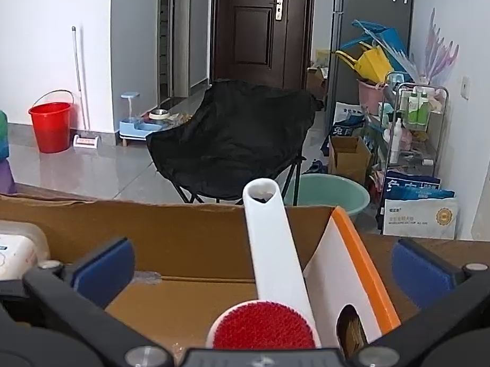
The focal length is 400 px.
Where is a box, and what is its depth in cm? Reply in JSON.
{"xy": [349, 154], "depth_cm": 201.6}
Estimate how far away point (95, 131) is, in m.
2.67
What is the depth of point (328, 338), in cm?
23.2
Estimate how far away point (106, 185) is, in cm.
211.8
